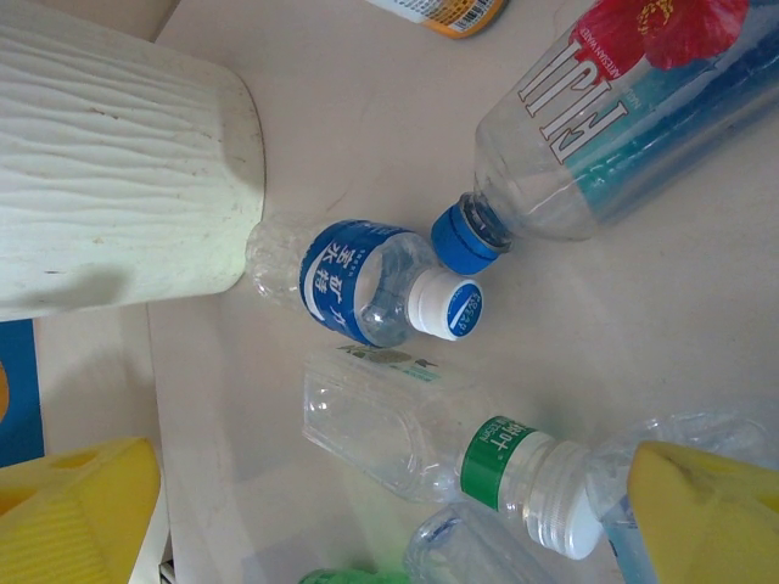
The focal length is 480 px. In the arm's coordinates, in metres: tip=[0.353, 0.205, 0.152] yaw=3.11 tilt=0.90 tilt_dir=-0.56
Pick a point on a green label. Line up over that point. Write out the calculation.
Green label: pixel (496, 441)
Spot straight below the gripper: (651, 364)
Offset right in the image ~ -0.045 m
Offset up in the image ~ -0.033 m
Image right, in the arm's axes = (cos(yaw), sin(yaw)) = (cos(3.11), sin(3.11)) = (-1.000, 0.032)
Image up, in the arm's axes = (-sin(yaw), cos(yaw)) = (-0.032, -1.000)
Move = offset right * image right + offset up * image up = -0.045 * (-1.000, 0.032) + (-0.033) * (-0.032, -1.000) = (0.046, 0.032) m
Target = tip + move = (0.353, 0.205) + (0.046, 0.032) = (0.399, 0.237) m
Distance to move = sqrt(0.046**2 + 0.032**2) = 0.056 m
Lined up before moving (within 0.02 m)? 0.056 >= 0.02, so no
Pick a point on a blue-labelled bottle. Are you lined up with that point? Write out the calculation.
Blue-labelled bottle: pixel (648, 82)
Spot straight below the gripper: (651, 364)
Offset right in the image ~ 0.014 m
Offset up in the image ~ 0.091 m
Image right, in the arm's axes = (cos(yaw), sin(yaw)) = (cos(3.11), sin(3.11)) = (-1.000, 0.032)
Image up, in the arm's axes = (-sin(yaw), cos(yaw)) = (-0.032, -1.000)
Move = offset right * image right + offset up * image up = 0.014 * (-1.000, 0.032) + 0.091 * (-0.032, -1.000) = (-0.017, -0.091) m
Target = tip + move = (0.353, 0.205) + (-0.017, -0.091) = (0.336, 0.114) m
Distance to move = sqrt((-0.017)**2 + (-0.091)**2) = 0.093 m
Lined up (within 0.02 m)? 0.093 >= 0.02, so no
